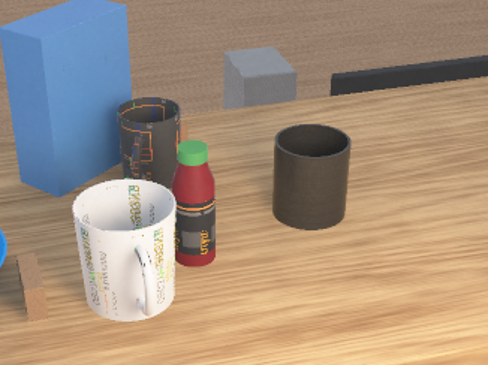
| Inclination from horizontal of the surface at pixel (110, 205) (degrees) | 88 degrees |
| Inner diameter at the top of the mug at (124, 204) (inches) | 4 in |
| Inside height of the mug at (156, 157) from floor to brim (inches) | 3 in |
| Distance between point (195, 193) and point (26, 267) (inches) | 7 in |
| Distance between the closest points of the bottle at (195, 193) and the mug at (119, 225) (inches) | 1 in |
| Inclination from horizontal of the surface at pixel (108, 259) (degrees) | 87 degrees |
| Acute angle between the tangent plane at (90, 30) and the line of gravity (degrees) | 0 degrees |
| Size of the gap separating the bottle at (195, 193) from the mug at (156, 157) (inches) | 4 in |
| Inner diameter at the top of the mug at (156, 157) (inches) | 3 in |
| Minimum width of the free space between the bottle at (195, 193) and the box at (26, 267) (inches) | 6 in |
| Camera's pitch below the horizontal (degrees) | 29 degrees |
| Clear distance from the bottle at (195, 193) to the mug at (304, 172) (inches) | 4 in |
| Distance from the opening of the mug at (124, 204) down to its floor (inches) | 4 in |
